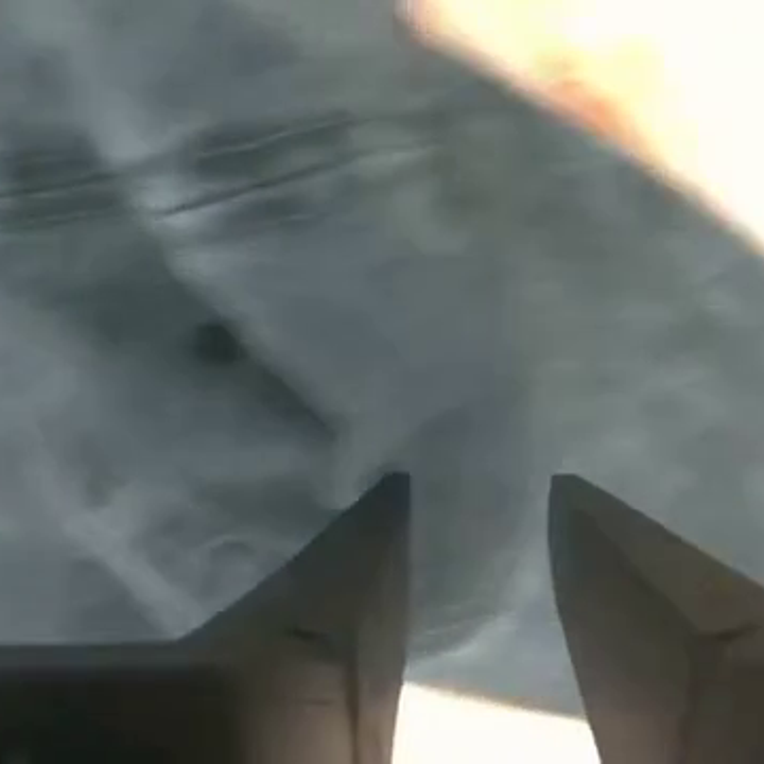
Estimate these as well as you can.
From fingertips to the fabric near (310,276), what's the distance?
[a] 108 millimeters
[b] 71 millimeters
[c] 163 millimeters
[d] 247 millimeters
[b] 71 millimeters
